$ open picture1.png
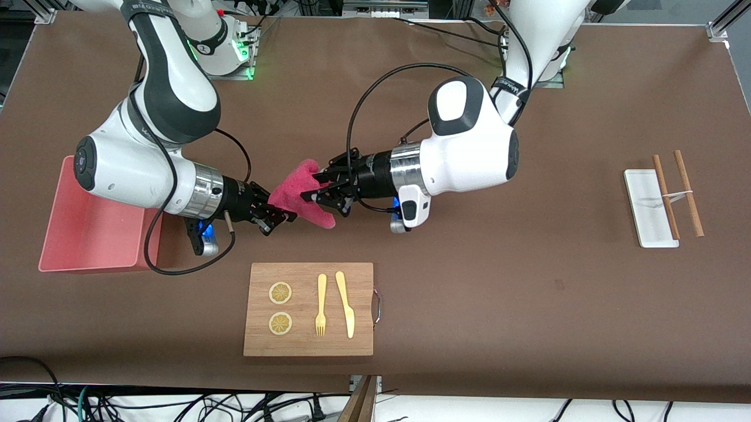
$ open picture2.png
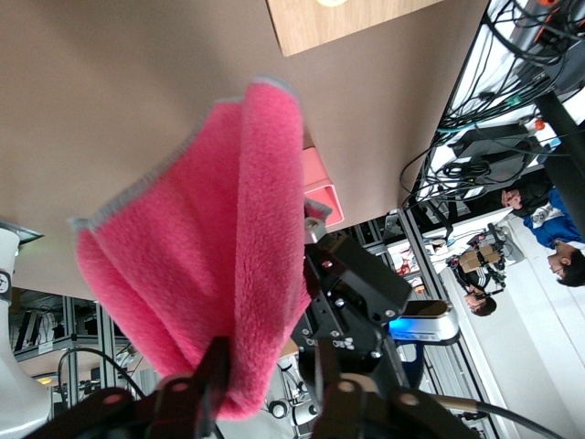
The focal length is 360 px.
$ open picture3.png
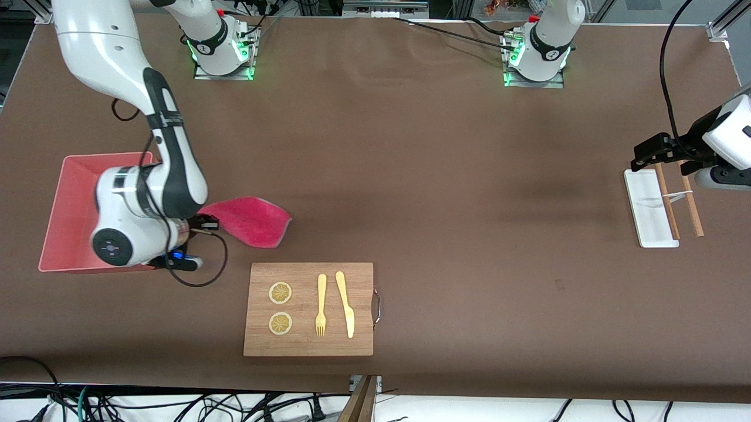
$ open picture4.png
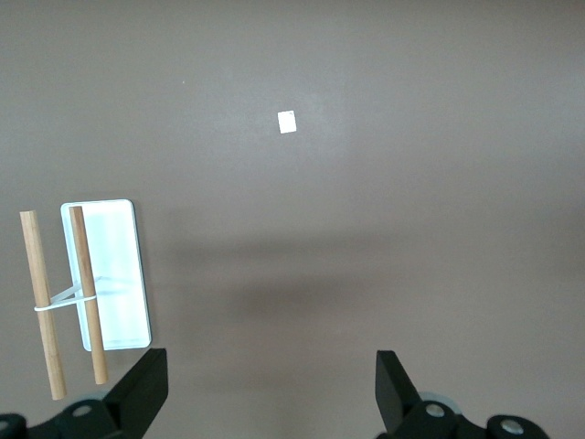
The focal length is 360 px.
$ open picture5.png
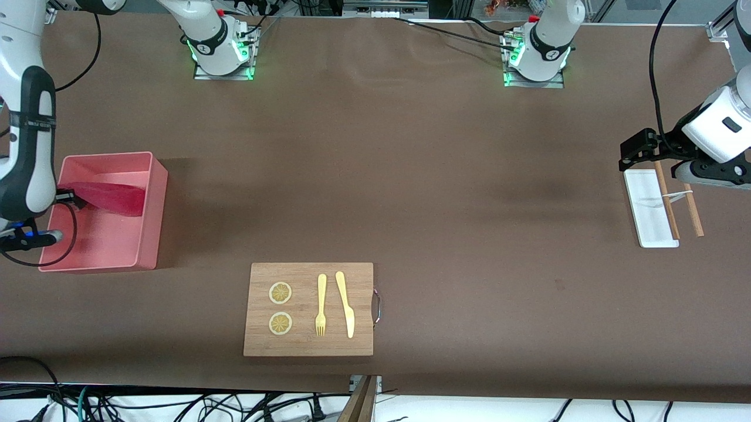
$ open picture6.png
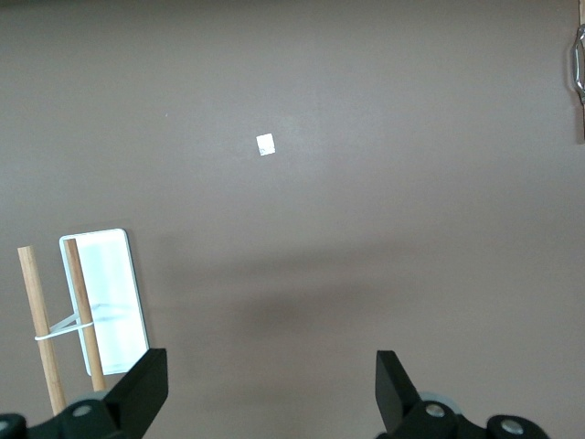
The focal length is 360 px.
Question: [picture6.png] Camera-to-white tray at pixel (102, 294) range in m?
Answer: 0.575

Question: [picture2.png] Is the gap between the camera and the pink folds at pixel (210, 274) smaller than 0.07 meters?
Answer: no

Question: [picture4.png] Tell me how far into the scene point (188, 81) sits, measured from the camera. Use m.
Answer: 0.518

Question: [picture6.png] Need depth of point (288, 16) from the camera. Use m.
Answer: 0.538

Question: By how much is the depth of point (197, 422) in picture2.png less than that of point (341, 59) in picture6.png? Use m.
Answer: 0.449

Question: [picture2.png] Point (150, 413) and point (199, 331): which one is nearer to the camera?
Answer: point (150, 413)

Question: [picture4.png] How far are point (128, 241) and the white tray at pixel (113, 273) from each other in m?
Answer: 0.057

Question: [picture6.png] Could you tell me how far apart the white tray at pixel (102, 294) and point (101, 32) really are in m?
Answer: 0.410

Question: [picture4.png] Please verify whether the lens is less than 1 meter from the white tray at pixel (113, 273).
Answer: yes

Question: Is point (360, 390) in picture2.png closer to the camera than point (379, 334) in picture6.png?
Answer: yes

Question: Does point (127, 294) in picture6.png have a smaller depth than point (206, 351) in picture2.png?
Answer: no

